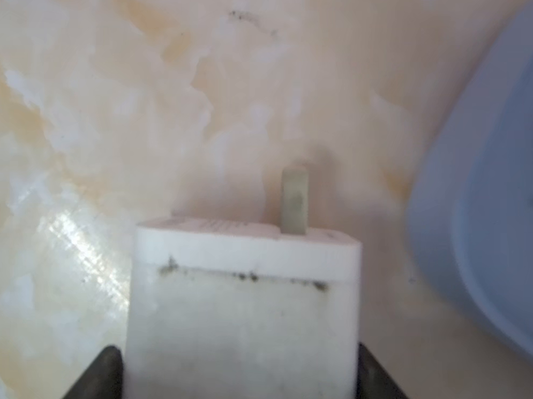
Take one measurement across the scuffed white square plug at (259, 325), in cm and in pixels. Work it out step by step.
Real size ~ 5.1 cm
Endpoints: (128, 321), (357, 328)
Apparent size = sqrt((357 - 128)**2 + (328 - 321)**2) = 229 px
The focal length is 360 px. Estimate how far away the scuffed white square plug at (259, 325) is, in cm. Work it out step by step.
Distance = focal length * real size / apparent size = 360 * 5.1 / 229 = 8.0 cm
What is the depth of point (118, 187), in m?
0.116
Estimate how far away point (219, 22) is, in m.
0.116
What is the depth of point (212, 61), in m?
0.116
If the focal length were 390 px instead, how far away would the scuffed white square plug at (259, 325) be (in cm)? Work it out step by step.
Distance = focal length * real size / apparent size = 390 * 5.1 / 229 = 8.7 cm
